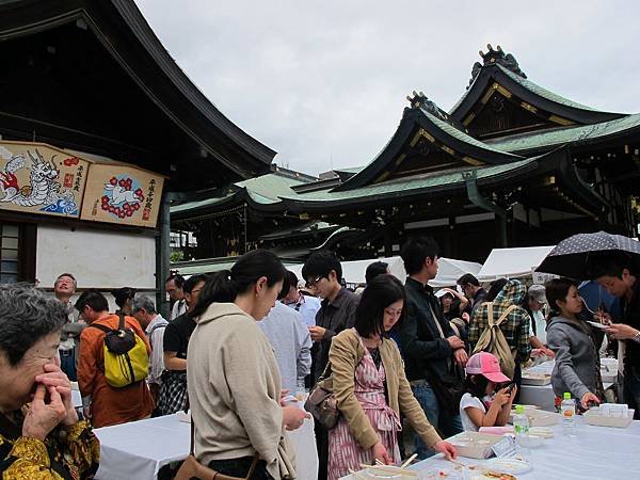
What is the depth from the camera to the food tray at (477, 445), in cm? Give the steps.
Edge pixels: (446, 439), (492, 445)
Actual size parallel to the image plane ≈ 25.6 cm
Size in pixels = √((492 - 446)² + (445 - 439)²) = 46 px
Focal length ≈ 520 px
Distance = focal length · actual size / size in pixels = 520 · 25.6 / 46 = 289.4 cm
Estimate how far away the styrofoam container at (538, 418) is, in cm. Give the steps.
Edge pixels: (510, 417), (560, 417)
Actual size parallel to the image plane ≈ 33.6 cm
Size in pixels = 560 - 510 = 50 px
Distance = focal length · actual size / size in pixels = 520 · 33.6 / 50 = 349.4 cm
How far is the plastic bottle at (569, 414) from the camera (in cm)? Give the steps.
Edge pixels: (567, 392), (568, 435)
Actual size parallel to the image plane ≈ 28.8 cm
Size in pixels = √((568 - 567)² + (435 - 392)²) = 43 px
Distance = focal length · actual size / size in pixels = 520 · 28.8 / 43 = 348.3 cm
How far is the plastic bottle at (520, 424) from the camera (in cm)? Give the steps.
Edge pixels: (521, 405), (521, 447)
Actual size parallel to the image plane ≈ 25.0 cm
Size in pixels = 447 - 405 = 42 px
Distance = focal length · actual size / size in pixels = 520 · 25.0 / 42 = 309.5 cm
